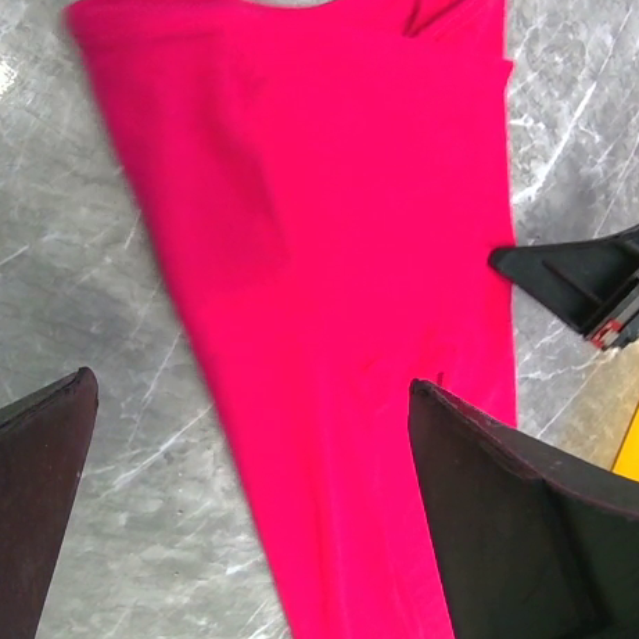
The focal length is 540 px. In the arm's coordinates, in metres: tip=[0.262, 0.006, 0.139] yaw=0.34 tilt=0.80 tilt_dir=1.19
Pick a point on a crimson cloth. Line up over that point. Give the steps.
Crimson cloth: pixel (312, 153)
Where the gripper would land: (103, 289)
Error right in the image: about 0.111 m
Error up in the image: about 0.062 m
Image right, in the arm's axes = (cos(yaw), sin(yaw)) = (cos(0.34), sin(0.34)) = (0.943, 0.333)
Image up, in the arm's axes = (-sin(yaw), cos(yaw)) = (-0.333, 0.943)
Move = error right * image right + error up * image up = 0.111 * (0.943, 0.333) + 0.062 * (-0.333, 0.943) = (0.084, 0.095) m
Goal = tip + move = (0.262, 0.006) + (0.084, 0.095) = (0.346, 0.101) m
Length of the move = sqrt(0.084^2 + 0.095^2) = 0.127 m
Lined up before the move (within 0.02 m)? 0.127 >= 0.02, so no
